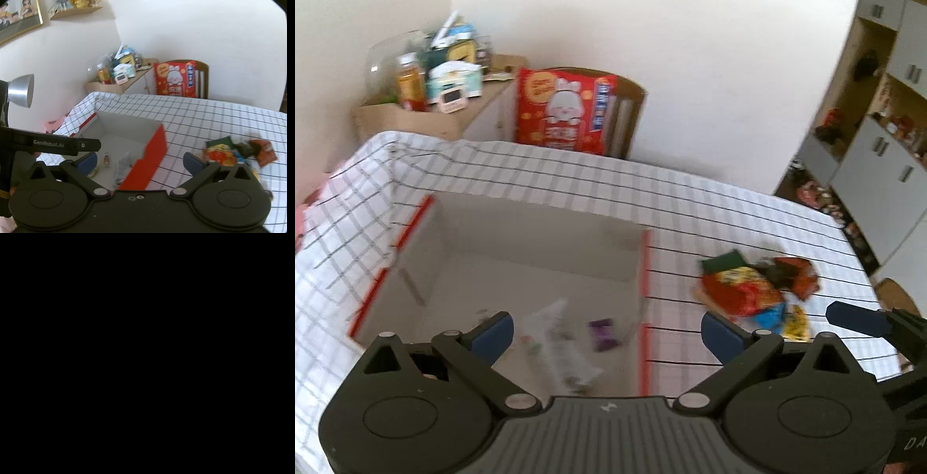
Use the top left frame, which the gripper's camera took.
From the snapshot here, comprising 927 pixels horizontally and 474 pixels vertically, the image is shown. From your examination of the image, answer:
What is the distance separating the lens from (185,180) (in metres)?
0.303

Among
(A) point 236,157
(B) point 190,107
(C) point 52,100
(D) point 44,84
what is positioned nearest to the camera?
(A) point 236,157

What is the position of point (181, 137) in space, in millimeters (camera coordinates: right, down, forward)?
(133, 51, 420)

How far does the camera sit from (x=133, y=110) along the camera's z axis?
24.39 inches

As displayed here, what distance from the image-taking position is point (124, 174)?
341 millimetres

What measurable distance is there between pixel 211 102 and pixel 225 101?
0.726m

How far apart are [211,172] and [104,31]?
1.263 meters

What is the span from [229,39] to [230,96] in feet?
1.666

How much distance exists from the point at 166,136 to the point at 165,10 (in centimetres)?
102.8

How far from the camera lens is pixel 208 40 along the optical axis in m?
0.810

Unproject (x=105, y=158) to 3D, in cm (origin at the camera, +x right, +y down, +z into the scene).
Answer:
(-11.8, 12.1, 42.3)

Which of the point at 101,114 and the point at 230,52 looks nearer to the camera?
the point at 101,114

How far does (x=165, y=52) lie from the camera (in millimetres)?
1059

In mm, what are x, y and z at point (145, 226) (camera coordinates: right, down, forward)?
(2, 37, 37)

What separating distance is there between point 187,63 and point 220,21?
478 mm

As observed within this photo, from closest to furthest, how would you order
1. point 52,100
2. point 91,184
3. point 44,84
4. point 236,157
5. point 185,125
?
point 91,184 < point 236,157 < point 185,125 < point 44,84 < point 52,100

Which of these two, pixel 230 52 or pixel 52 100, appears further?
pixel 230 52

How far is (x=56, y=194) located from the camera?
0.154 ft

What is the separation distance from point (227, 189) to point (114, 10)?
1.458 meters

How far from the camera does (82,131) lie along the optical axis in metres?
0.438

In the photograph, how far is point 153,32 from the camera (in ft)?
3.194

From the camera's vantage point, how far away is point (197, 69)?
0.967m

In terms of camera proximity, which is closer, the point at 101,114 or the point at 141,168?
the point at 141,168
